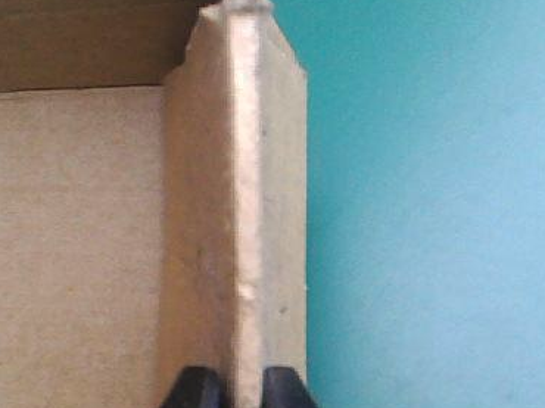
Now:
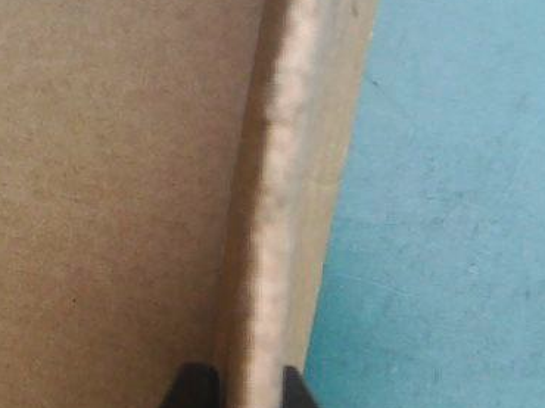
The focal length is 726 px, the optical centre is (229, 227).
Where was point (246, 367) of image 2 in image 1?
moved
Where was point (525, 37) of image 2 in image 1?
[393, 370]
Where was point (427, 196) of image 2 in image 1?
out of view
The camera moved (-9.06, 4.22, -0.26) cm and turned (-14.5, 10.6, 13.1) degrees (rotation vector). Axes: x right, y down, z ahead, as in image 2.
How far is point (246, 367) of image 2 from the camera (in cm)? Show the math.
In image 1: it moved, so can't triangulate
Depth ≈ 9.8 cm
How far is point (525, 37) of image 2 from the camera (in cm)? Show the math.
In image 1: (393, 370)
Lens distortion: small
With the camera's turn undone = (393, 370) rotated by (14.5, -10.6, -13.1) degrees = (262, 160)
Shift in x = 262 − 525 = -263 px
Pixels from centre = 262 − 229 = 33 px
Depth = (focal length × move right − pixels from centre × move ahead) / shift = (726 × (-9.06) − 33 × (-0.26)) / (-263) = (-6577.56 − (-8.58)) / (-263) = -6568.98 / (-263) = 25.0 cm
